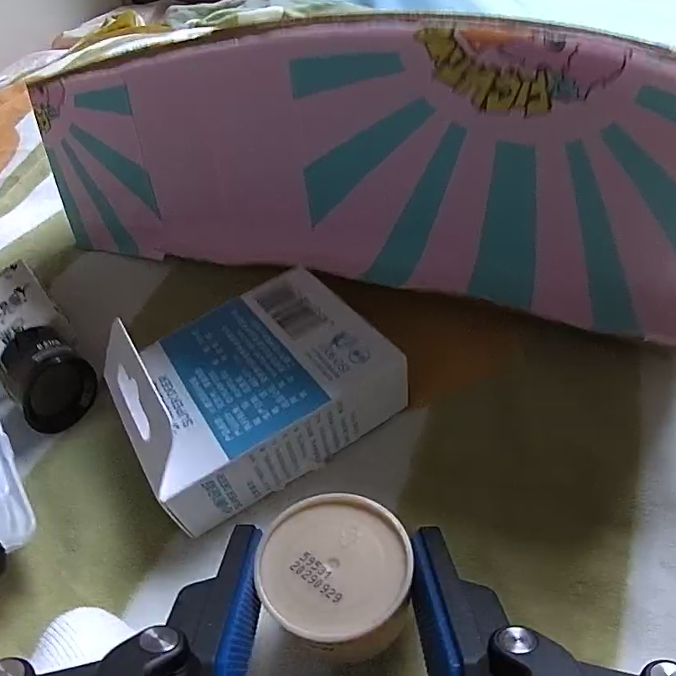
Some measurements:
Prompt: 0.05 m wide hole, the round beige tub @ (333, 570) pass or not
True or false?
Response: true

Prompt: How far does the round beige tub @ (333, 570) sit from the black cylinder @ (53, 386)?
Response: 139 mm

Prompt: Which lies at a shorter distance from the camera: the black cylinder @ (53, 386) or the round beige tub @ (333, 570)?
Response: the round beige tub

